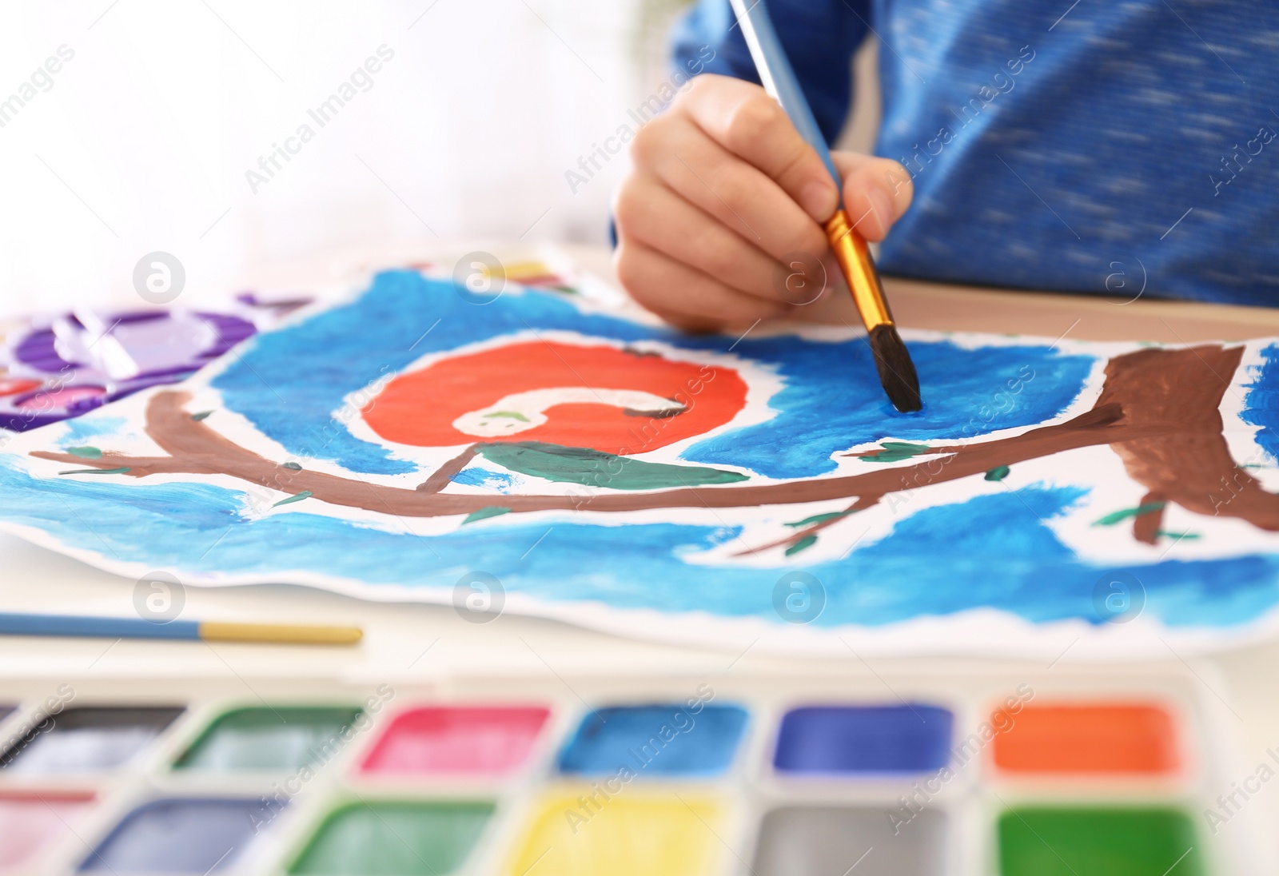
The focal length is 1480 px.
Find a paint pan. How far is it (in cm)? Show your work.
Position in the image: (272, 738)
Opposite edges: (174, 764), (362, 716)
Apparent size = √((362 − 174)² + (764 − 716)²) = 194 px
Real size ≈ 2.9 cm
Distance from the camera = focal length × real size / apparent size = 1480 × 2.9 / 194 = 22.1 cm
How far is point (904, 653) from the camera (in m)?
0.221
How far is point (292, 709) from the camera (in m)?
0.225
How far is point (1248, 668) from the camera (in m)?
0.218
